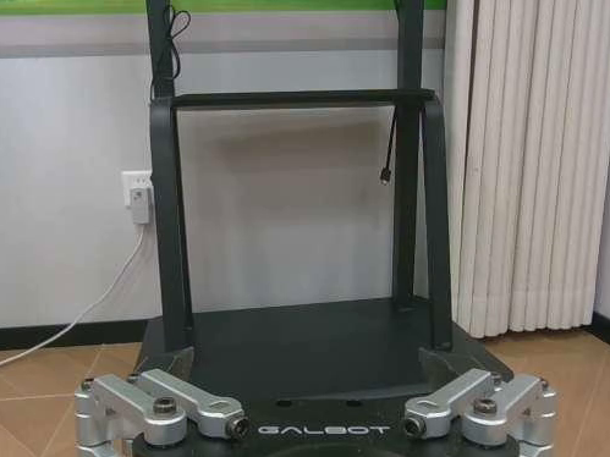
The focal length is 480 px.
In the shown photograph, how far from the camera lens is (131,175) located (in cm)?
109.2

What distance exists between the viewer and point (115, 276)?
114.1 cm

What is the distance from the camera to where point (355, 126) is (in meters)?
1.15

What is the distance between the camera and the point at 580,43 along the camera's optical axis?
1.04 m

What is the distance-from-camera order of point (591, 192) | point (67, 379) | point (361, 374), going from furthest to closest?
point (591, 192) > point (67, 379) > point (361, 374)

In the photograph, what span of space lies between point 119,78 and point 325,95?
50.3cm

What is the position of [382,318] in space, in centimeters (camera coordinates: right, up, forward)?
(17.6, -20.8, 110.2)

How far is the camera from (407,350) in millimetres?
955

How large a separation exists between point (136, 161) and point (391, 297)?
69.6 centimetres

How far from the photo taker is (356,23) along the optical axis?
3.610ft

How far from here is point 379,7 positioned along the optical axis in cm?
110.1

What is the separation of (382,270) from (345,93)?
0.54m

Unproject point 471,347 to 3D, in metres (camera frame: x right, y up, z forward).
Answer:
(0.331, -0.239, 0.956)

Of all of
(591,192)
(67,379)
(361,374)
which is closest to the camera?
(361,374)

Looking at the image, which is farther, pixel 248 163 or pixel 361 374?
pixel 248 163

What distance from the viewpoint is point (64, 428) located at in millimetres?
841

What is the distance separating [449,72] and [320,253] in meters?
0.51

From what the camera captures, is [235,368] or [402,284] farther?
[402,284]

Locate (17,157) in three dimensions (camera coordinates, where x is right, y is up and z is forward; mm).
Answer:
(-648, 161, 1050)

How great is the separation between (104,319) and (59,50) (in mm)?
629

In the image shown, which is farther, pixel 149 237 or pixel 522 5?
pixel 149 237

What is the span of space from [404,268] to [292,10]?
63.3 centimetres

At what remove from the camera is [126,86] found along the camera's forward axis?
3.455 feet
